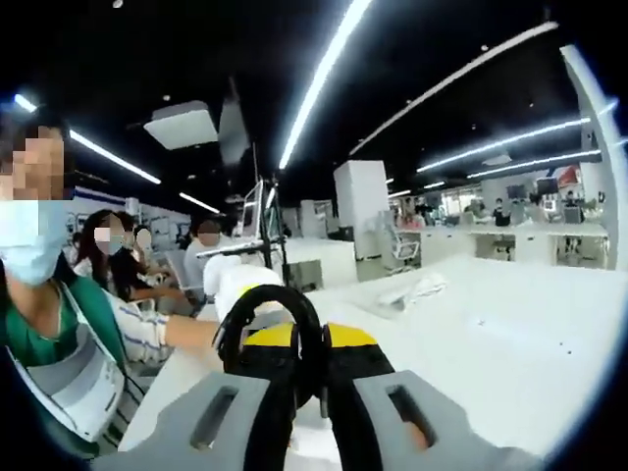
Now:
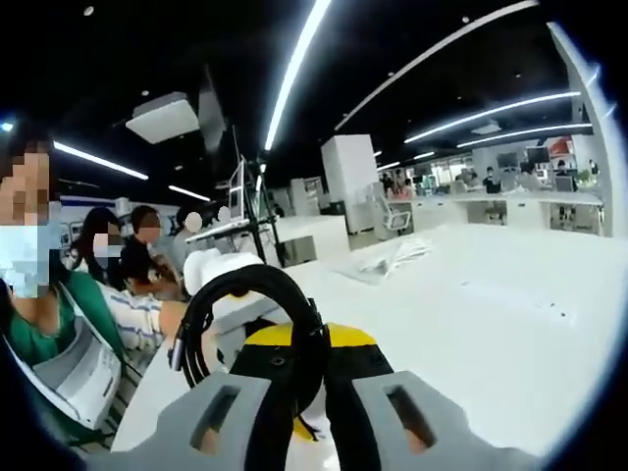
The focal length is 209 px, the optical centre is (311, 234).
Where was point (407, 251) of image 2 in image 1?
[424, 288]
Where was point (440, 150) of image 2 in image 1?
[450, 180]
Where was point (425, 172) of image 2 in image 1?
[435, 201]
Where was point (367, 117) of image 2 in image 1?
[382, 143]
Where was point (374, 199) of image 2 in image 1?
[383, 227]
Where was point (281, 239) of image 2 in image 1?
[289, 261]
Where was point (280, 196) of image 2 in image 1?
[288, 216]
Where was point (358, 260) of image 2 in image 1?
[375, 293]
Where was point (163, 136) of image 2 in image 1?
[179, 144]
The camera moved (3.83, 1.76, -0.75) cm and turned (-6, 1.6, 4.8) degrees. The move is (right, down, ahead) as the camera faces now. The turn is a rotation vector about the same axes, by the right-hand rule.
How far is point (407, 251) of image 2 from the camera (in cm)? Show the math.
Same point in image 1: (424, 288)
Lens distortion: too large to triangulate
Depth: about 50.4 cm
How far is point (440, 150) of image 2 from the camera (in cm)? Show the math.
Same point in image 1: (450, 180)
Lens distortion: too large to triangulate
Depth: about 430.1 cm
